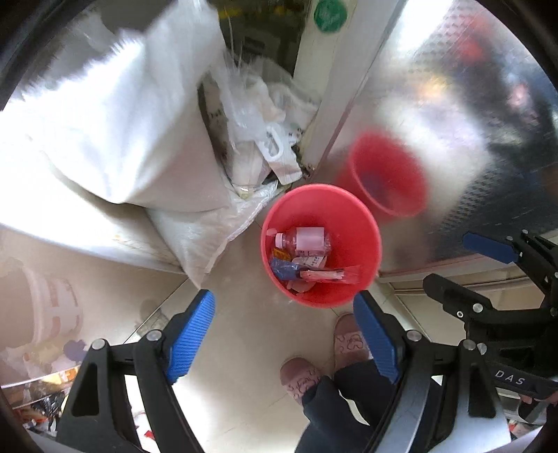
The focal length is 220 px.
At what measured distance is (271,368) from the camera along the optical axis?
1.643ft

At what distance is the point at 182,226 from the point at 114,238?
0.708ft

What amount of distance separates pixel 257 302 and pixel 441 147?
520mm

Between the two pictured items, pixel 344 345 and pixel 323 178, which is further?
pixel 344 345

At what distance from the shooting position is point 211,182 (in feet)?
1.161

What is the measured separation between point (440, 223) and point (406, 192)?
72 mm

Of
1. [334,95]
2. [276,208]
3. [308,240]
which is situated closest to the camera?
[334,95]

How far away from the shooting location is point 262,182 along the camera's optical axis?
464 millimetres

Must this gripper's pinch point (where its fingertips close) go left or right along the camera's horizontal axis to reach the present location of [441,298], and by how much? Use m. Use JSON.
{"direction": "right", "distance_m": 0.093}

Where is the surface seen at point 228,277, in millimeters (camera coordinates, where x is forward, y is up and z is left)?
(546, -114, 141)

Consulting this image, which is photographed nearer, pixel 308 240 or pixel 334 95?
pixel 334 95

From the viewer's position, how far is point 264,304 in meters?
0.541

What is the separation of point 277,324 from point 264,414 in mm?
302

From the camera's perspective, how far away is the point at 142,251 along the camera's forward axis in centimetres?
25.2

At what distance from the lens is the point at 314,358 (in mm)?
521

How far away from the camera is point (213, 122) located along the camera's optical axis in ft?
1.080

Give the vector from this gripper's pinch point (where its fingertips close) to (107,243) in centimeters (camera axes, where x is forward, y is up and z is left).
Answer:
(3.9, 2.5, 18.2)

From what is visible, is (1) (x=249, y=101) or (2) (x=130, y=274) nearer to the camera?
(1) (x=249, y=101)

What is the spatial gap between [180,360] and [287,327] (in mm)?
510

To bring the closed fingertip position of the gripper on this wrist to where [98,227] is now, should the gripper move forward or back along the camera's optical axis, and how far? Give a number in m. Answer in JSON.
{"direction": "forward", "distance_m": 0.031}

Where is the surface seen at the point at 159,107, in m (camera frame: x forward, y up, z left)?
(0.134, 0.107, 0.102)

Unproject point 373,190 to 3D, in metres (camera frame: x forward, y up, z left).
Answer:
(0.336, 0.076, -0.159)

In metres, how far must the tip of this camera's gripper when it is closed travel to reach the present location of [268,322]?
0.449

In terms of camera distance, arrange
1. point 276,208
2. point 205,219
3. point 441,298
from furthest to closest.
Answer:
point 205,219 → point 276,208 → point 441,298

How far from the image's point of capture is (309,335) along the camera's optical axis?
0.536 m

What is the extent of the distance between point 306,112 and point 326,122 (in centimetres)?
3.8

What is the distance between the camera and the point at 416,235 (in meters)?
0.316
